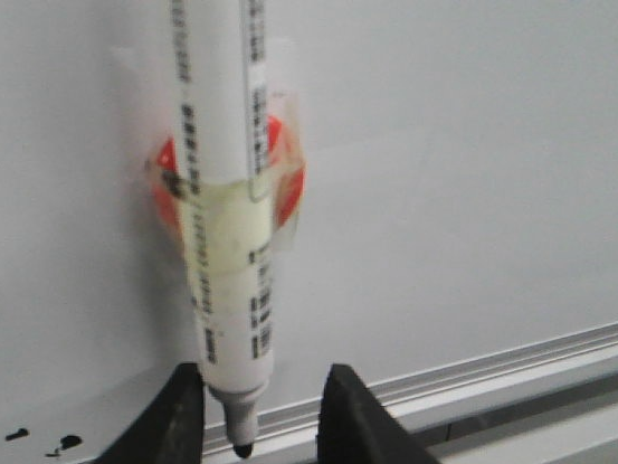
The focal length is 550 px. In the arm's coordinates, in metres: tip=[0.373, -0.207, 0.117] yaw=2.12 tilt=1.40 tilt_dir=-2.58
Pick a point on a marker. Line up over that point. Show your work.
Marker: pixel (225, 224)
Spot straight below the gripper: (262, 402)
Offset right in the picture ≈ -0.005 m
Offset up in the picture ≈ -0.004 m
Picture right, in the arm's axes = (cos(yaw), sin(yaw)) = (cos(2.12), sin(2.12)) = (-0.522, 0.853)
Picture up, in the arm's axes = (-sin(yaw), cos(yaw)) = (-0.853, -0.522)
Move = offset right × picture right + offset up × picture up = -0.005 × (-0.522, 0.853) + (-0.004) × (-0.853, -0.522) = (0.006, -0.002) m
Target = tip + move = (0.373, -0.207) + (0.006, -0.002) = (0.379, -0.209) m
Distance to move = √(0.006² + (-0.002)²) = 0.006 m
Already lined up (within 0.02 m)? 0.006 < 0.02, so yes
